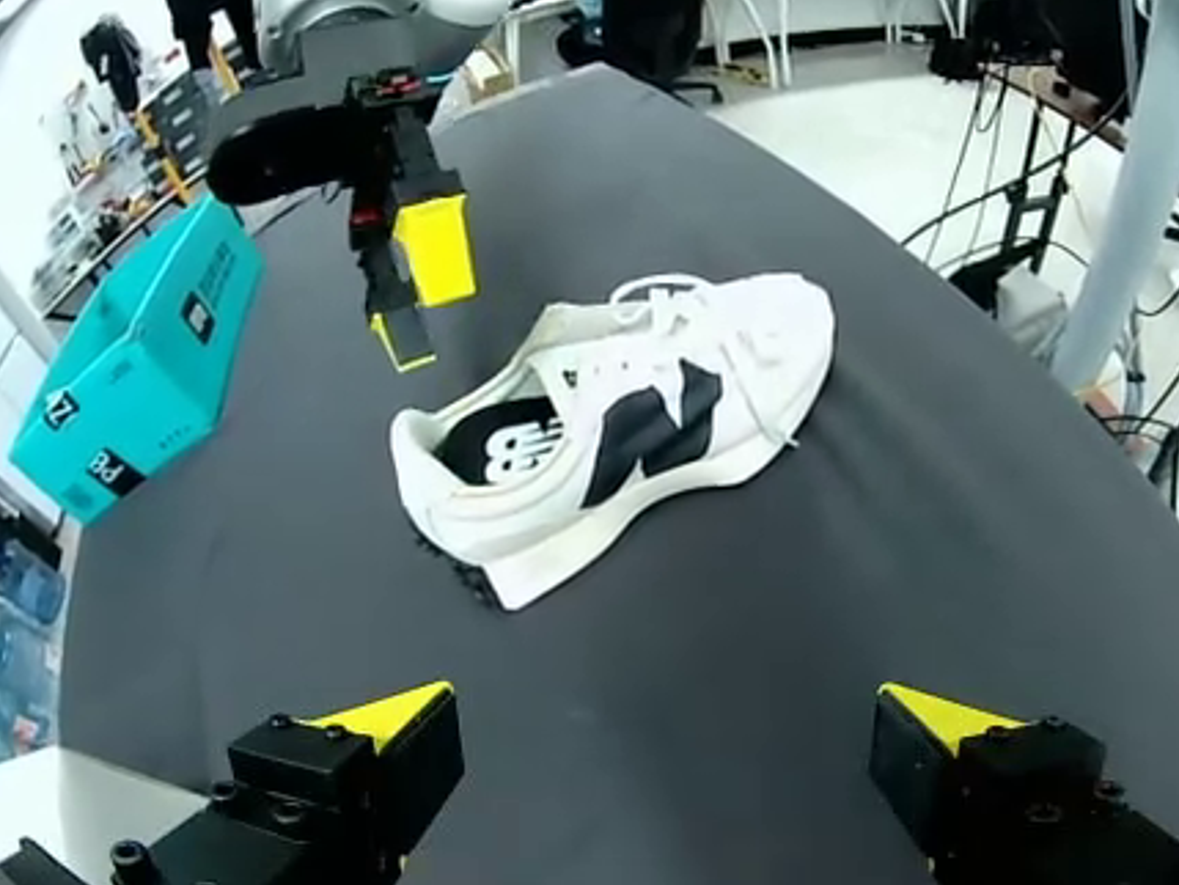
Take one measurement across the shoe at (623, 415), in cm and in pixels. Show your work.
Actual span: about 12.1 cm
Edges: (562, 306), (669, 495)
Span in pixels = sqrt((669 - 562)^2 + (495 - 306)^2) = 217 px
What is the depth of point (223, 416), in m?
0.49
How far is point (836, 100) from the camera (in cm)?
241.4
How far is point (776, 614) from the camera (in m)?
0.30
